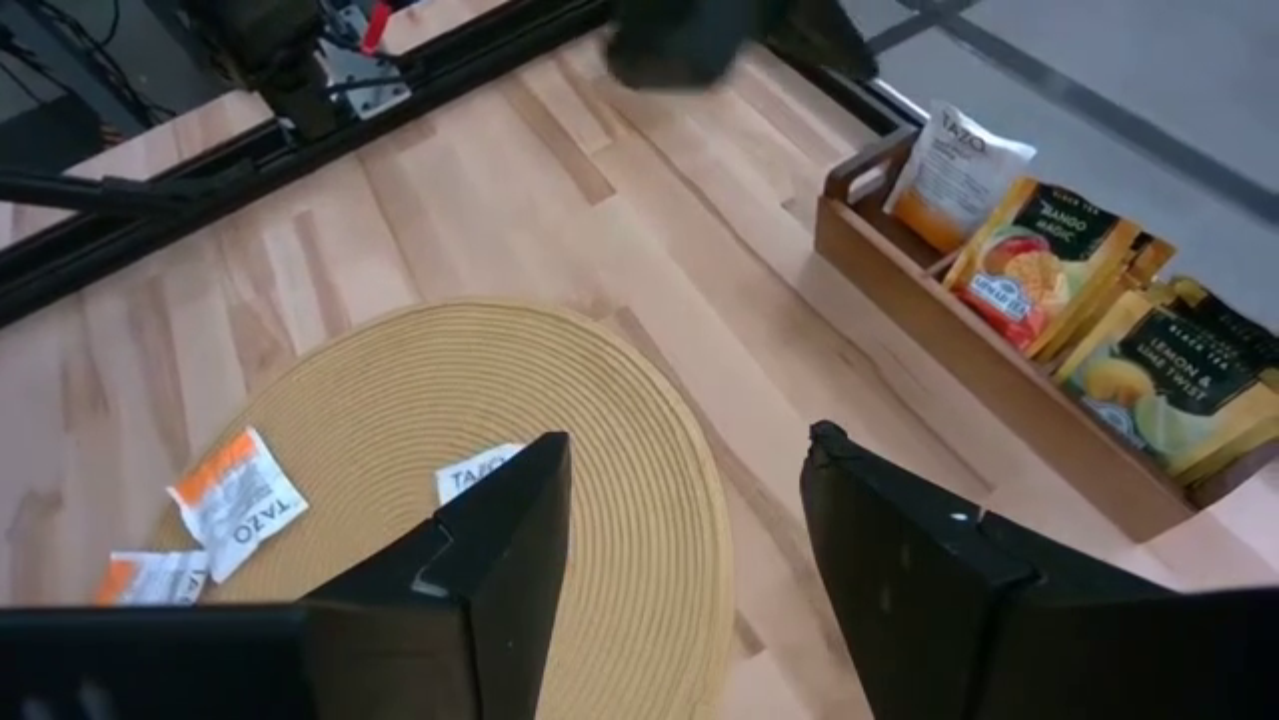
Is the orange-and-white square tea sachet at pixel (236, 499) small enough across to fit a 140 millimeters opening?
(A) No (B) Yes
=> B
